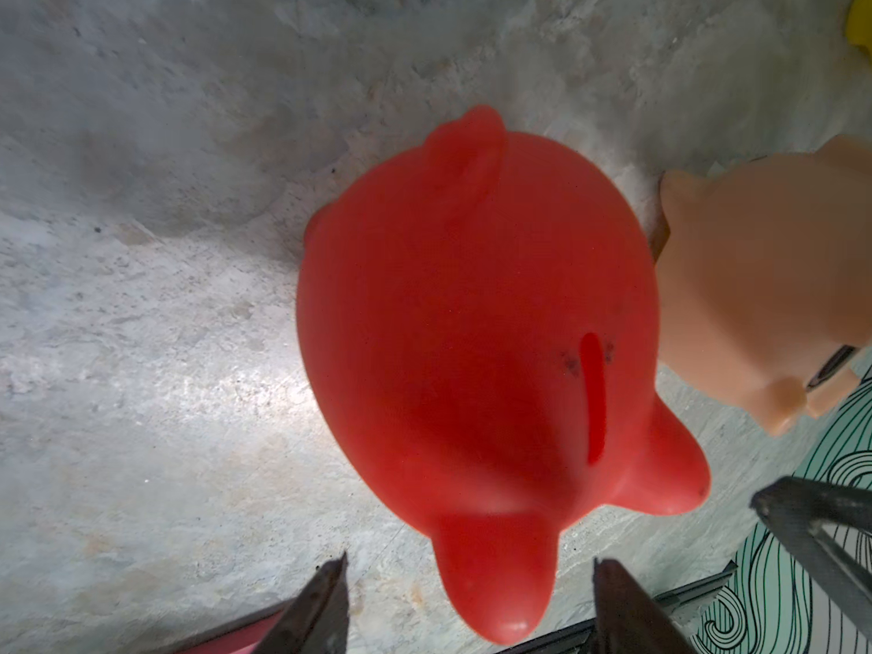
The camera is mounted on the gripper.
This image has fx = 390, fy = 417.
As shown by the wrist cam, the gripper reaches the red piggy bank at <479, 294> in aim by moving up.
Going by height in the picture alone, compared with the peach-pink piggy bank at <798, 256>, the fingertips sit lower.
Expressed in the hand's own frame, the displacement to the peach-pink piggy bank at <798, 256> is 13.0 cm right, 5.1 cm up and 9.0 cm forward.
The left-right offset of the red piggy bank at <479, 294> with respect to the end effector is 0.2 cm right.
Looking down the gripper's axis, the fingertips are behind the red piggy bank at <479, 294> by 1.5 cm.
